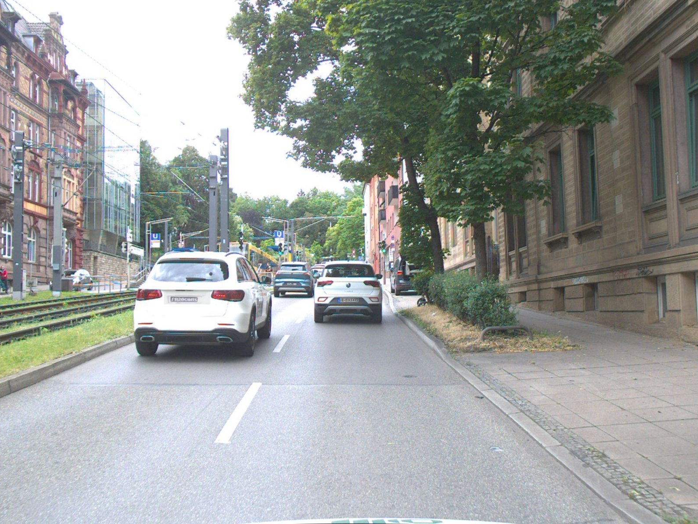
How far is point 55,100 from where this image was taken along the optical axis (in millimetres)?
58897

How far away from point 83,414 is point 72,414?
0.12m

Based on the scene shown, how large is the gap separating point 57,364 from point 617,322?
1025cm

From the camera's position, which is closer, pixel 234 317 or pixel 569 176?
pixel 234 317

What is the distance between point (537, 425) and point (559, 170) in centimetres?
1273

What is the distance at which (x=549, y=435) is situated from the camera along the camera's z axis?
6.41m

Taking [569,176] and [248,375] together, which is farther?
[569,176]

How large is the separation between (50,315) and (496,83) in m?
13.9

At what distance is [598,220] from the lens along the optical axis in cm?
1481

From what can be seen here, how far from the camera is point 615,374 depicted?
351 inches

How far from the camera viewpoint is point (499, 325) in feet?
38.8

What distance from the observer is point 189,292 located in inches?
399

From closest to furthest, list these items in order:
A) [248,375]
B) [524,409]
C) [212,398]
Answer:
[524,409] < [212,398] < [248,375]

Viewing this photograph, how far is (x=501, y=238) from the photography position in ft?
77.3

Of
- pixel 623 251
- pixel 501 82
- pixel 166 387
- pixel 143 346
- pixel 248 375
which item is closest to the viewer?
pixel 166 387

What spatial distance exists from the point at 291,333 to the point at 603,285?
668 cm

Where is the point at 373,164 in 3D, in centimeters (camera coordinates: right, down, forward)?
(77, -292, 2216)

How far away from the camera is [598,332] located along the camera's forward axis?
44.1 ft

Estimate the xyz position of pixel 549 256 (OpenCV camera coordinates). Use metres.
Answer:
(5.28, -0.15, 18.58)

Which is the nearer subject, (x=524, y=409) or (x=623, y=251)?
(x=524, y=409)

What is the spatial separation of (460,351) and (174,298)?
15.2 ft

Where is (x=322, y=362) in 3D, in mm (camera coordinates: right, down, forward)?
(-407, 1481, 10921)

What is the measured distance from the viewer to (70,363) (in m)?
9.90
